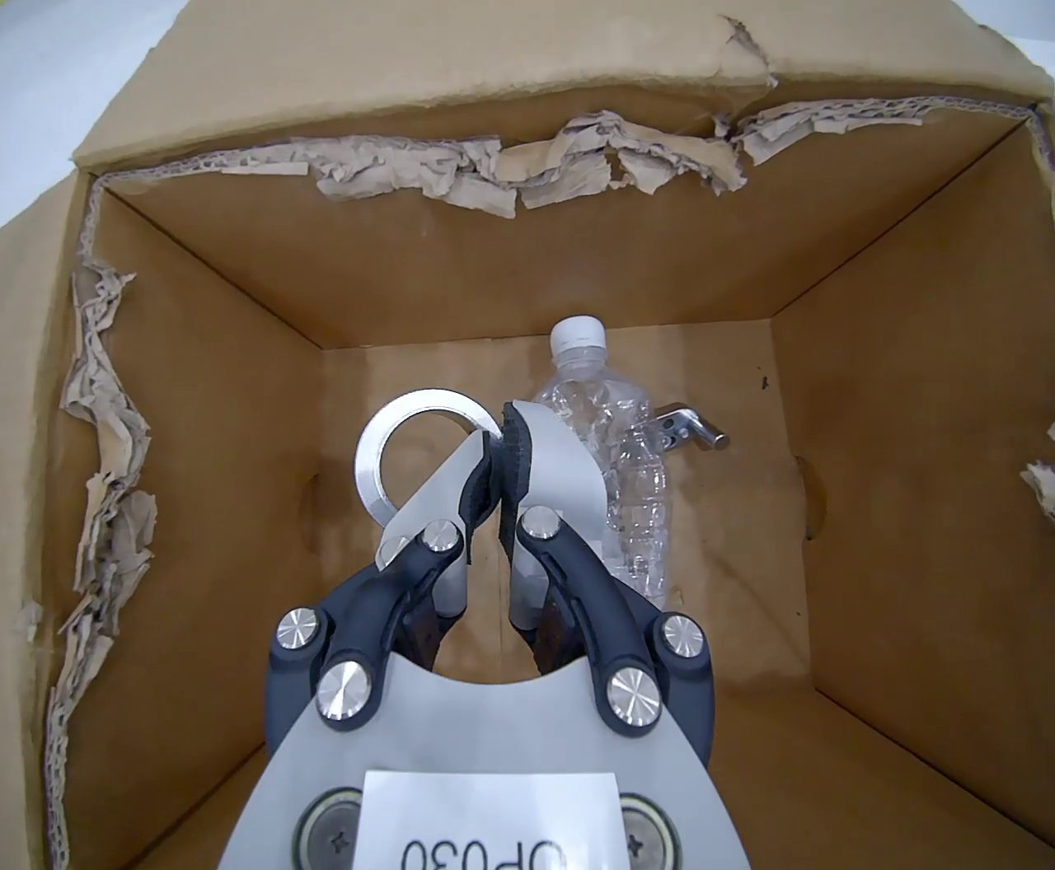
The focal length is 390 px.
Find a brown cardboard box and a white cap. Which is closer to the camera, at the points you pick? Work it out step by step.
Brown cardboard box: pixel (763, 325), depth ≈ 25.3 cm
White cap: pixel (583, 330), depth ≈ 21.3 cm
Depths: 21.3 < 25.3
Closer: white cap
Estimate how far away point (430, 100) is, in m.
0.108
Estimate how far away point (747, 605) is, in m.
0.222
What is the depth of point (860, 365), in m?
0.183
